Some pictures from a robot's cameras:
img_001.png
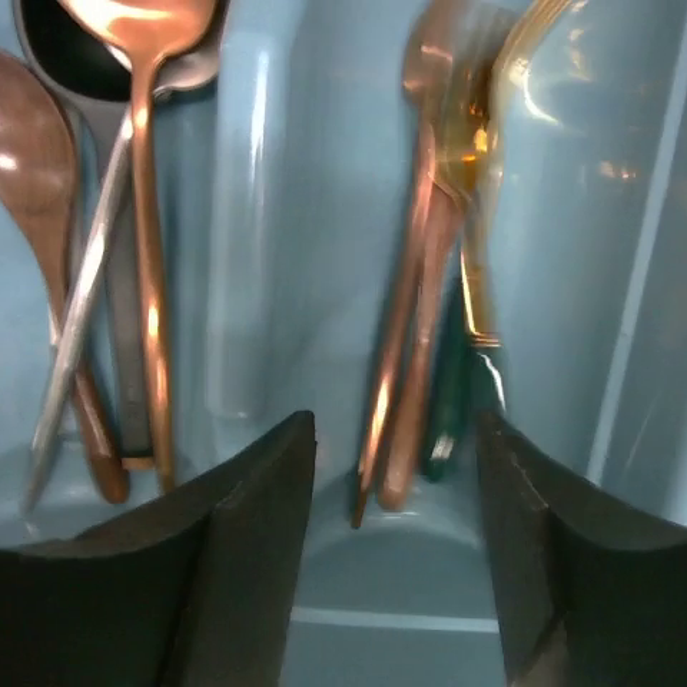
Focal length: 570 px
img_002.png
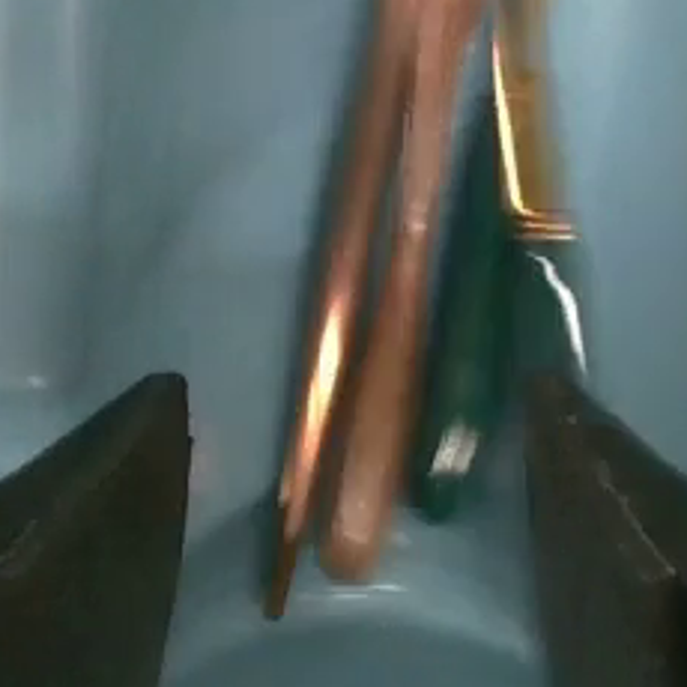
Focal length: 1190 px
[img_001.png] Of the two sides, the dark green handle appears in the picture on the right.
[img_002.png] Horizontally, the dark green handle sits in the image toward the right.
